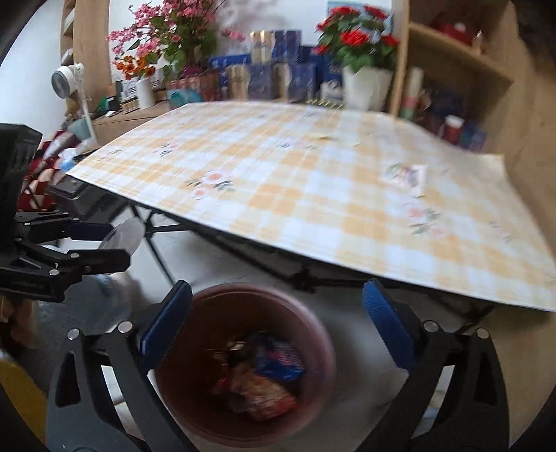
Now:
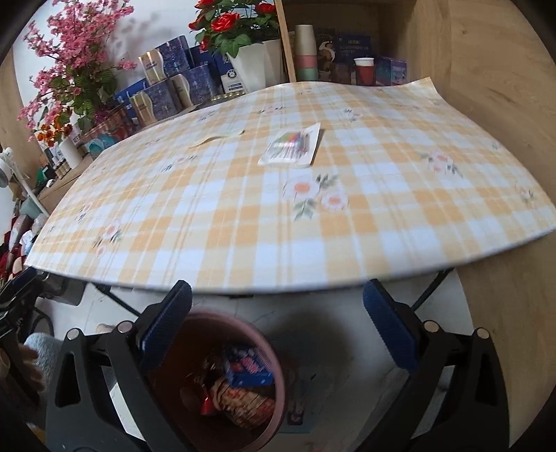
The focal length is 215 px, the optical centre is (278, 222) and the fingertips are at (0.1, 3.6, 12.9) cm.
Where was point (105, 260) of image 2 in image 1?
[207, 203]
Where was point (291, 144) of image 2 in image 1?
[404, 174]
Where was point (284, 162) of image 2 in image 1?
[401, 186]
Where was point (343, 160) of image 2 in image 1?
[441, 203]
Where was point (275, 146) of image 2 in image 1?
[393, 171]
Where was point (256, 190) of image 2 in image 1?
[381, 199]
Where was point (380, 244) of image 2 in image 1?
[465, 273]
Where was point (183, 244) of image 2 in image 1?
[316, 219]
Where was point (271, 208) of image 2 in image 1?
[394, 219]
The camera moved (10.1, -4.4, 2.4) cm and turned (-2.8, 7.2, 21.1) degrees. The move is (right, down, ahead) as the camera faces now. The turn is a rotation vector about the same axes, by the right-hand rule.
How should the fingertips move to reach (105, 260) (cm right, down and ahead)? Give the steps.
In image 1: (207, 203)
Lens distortion: too large to triangulate
Depth by eye ≈ 20.0 cm
Right of the camera ≈ -21.5 cm
Down from the camera ≈ 4.7 cm
Offset = (right, down, depth) - fingertips = (-21.5, 4.7, 20.0) - (0.1, 3.6, 12.9) = (-21.6, 1.1, 7.1) cm
Between the fingers? no
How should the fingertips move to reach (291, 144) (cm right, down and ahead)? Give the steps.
In image 1: (404, 174)
Lens distortion: too large to triangulate
Depth by eye ≈ 27.2 cm
Right of the camera ≈ 1.8 cm
Down from the camera ≈ -10.5 cm
Offset = (right, down, depth) - fingertips = (1.8, -10.5, 27.2) - (0.1, 3.6, 12.9) = (1.7, -14.1, 14.3) cm
Between the fingers? no
